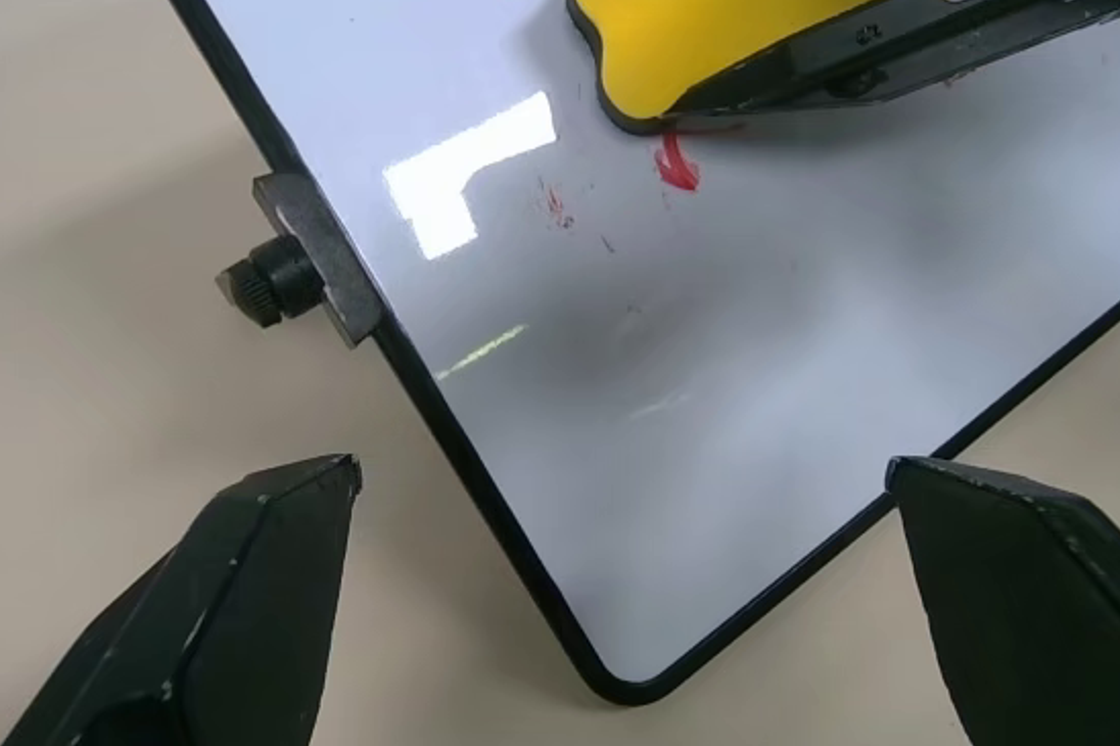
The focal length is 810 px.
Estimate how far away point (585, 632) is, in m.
0.15
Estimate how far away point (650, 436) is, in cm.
15.3
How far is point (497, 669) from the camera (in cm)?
15.9
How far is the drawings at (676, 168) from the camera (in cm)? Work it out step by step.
Real size ≈ 1.1 cm
Opposite edges: (661, 144), (690, 190)
Size in the image = √((690 - 661)² + (190 - 144)²) = 54 px
Distance from the camera = focal length × real size / size in the image = 810 × 1.1 / 54 = 16.5 cm
